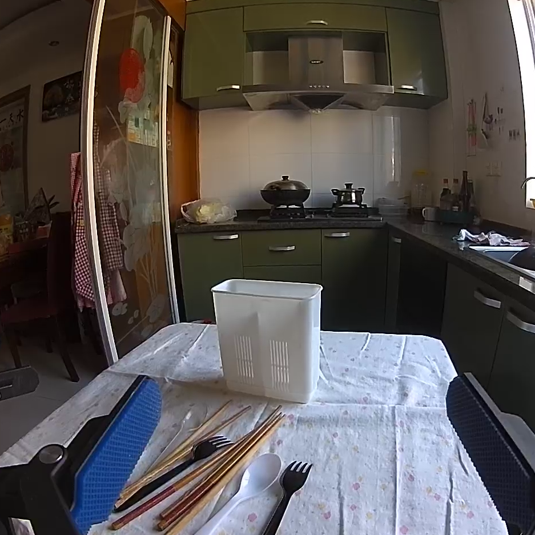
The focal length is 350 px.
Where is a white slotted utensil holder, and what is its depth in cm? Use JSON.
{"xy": [269, 340], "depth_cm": 45.7}
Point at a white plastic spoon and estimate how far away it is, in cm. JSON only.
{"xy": [233, 501], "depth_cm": 29.5}
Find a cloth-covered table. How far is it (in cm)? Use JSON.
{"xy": [387, 450], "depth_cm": 37.1}
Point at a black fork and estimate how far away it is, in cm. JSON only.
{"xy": [182, 463], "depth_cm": 34.9}
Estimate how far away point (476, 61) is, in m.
1.590
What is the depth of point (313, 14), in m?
1.801
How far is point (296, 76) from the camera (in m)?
2.005
